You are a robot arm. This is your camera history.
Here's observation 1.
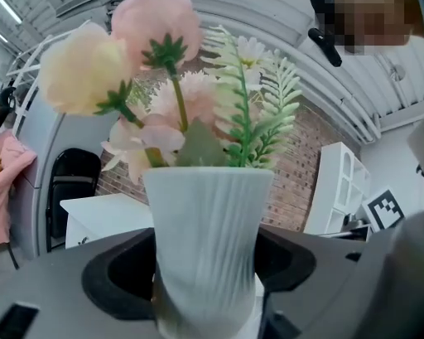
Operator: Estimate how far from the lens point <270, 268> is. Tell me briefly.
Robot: Roughly 7.3 cm from the viewpoint.
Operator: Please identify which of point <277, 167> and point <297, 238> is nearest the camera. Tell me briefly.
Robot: Going with point <297, 238>.
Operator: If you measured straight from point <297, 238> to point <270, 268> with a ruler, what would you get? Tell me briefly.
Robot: roughly 2.9 cm
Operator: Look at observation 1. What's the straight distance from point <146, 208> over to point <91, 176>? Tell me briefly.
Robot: approx 53.3 cm
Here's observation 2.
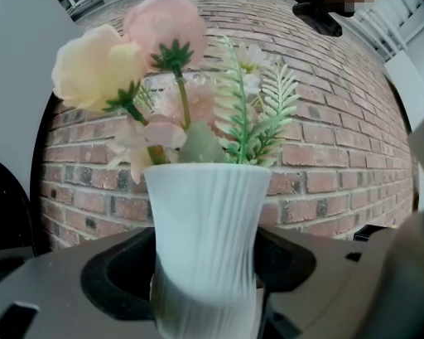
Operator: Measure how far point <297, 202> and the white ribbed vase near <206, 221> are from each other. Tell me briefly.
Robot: roughly 26.5 cm
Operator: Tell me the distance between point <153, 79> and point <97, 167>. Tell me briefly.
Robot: Best guess: 25.5 cm.
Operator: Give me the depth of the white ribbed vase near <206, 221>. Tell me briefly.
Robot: Looks like 5.3 cm.
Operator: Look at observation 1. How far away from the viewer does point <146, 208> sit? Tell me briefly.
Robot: Point <146, 208> sits about 88.5 cm away.
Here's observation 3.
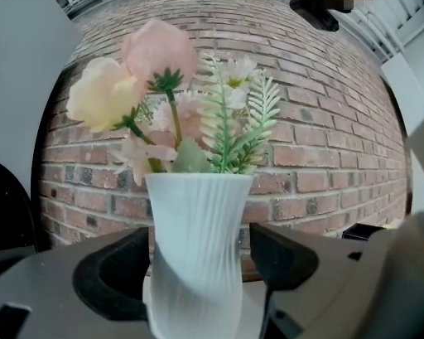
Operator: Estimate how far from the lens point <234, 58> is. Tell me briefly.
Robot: It's roughly 27.6 cm from the lens.
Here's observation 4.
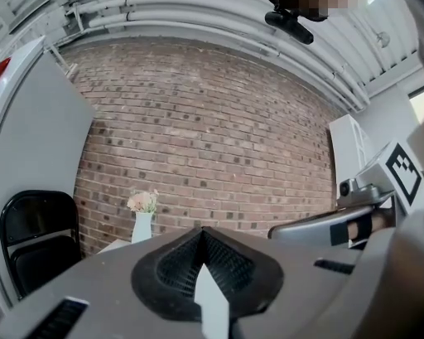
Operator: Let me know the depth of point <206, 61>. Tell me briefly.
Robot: The depth is 86.7 cm.
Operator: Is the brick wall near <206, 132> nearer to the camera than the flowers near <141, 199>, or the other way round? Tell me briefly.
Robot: That would be the flowers.
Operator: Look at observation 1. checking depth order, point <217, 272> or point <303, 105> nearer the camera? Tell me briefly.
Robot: It's point <217, 272>.
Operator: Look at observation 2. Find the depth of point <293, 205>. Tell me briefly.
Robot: Point <293, 205> sits about 23.7 cm away.
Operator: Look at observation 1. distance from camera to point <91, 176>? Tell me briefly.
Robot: That's 73.0 cm.
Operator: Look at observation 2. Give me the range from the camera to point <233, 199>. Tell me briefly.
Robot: Depth: 5.4 cm.
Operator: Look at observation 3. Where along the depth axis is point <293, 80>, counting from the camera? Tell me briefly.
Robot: About 28.7 cm from the camera.
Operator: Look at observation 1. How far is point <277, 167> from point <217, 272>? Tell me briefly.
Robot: approx 125.0 cm
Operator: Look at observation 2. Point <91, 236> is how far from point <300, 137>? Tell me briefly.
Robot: About 54.4 cm.
